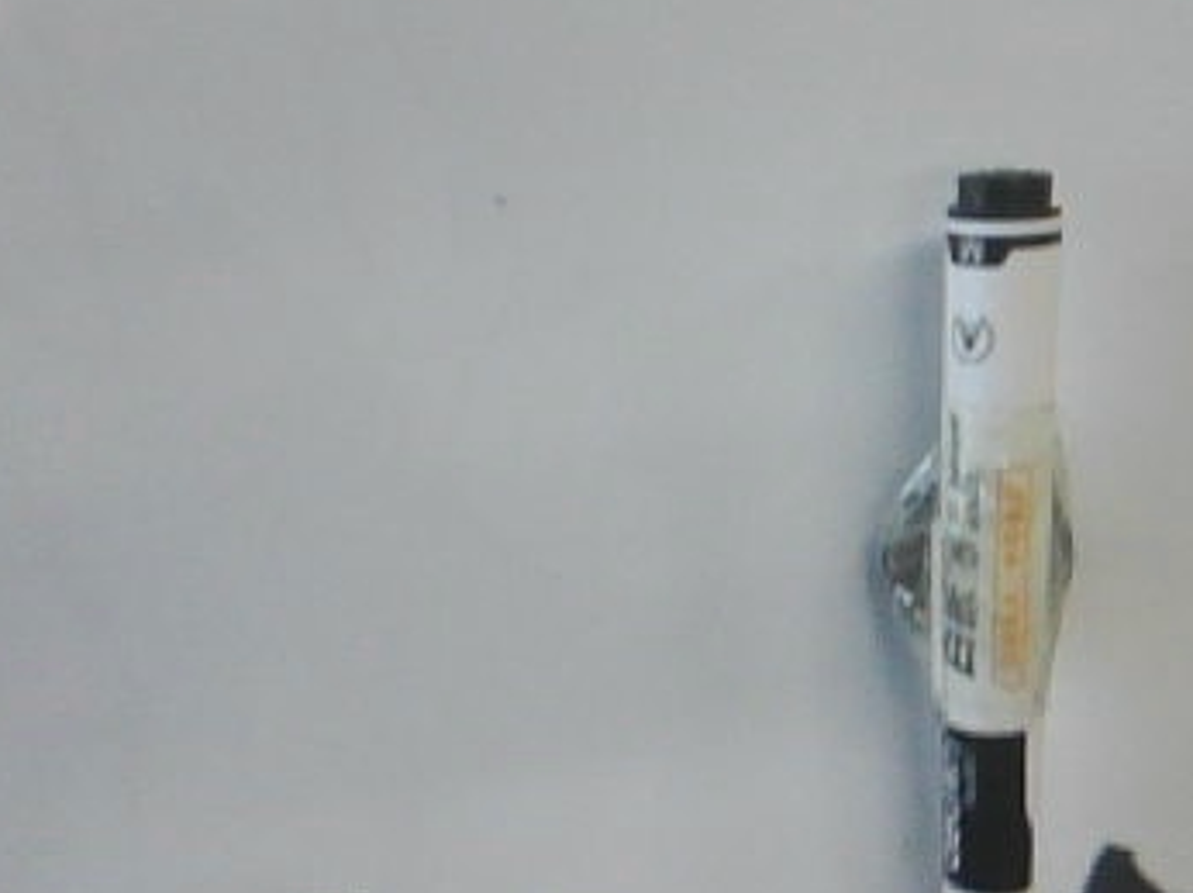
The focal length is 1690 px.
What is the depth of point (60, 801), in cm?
28.0
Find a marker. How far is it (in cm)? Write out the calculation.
Pixel: (998, 553)
Edge pixels: (929, 603), (1056, 603)
Apparent size = 1056 - 929 = 127 px
True size ≈ 1.8 cm
Distance from the camera = focal length * true size / apparent size = 1690 * 1.8 / 127 = 24.0 cm
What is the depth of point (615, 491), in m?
0.259
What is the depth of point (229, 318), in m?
0.249
